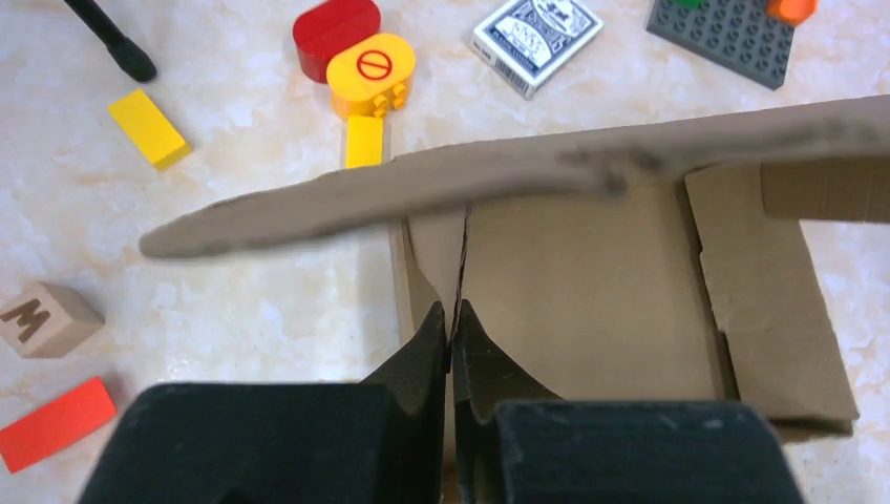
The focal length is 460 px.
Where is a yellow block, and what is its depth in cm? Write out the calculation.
Pixel: (143, 123)
Endpoints: (123, 97), (175, 161)
Apparent span = √((175 - 123)² + (161 - 97)²) = 82 px
Real span ≈ 5.3 cm
Depth = focal length × real span / apparent span = 460 × 5.3 / 82 = 29.7 cm
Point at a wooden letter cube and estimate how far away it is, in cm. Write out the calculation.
Pixel: (47, 319)
Endpoints: (24, 291), (68, 349)
Apparent span = √((68 - 24)² + (349 - 291)²) = 73 px
Real span ≈ 3.9 cm
Depth = focal length × real span / apparent span = 460 × 3.9 / 73 = 24.6 cm
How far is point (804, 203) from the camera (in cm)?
27.7
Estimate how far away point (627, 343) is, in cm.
31.9
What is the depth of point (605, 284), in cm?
32.7
